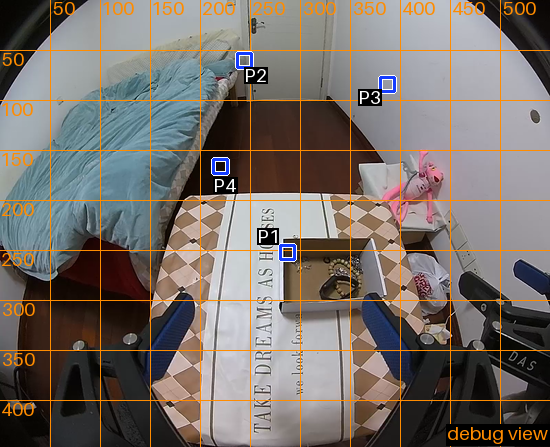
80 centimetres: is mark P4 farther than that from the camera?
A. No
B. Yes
B
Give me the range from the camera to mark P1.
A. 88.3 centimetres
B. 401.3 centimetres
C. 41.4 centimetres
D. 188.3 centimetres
C
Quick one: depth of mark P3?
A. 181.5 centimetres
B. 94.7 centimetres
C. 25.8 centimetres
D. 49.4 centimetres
B
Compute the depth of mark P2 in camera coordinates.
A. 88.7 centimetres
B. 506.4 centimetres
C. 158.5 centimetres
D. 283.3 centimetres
C
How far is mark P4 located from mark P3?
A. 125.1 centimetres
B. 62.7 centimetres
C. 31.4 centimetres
A
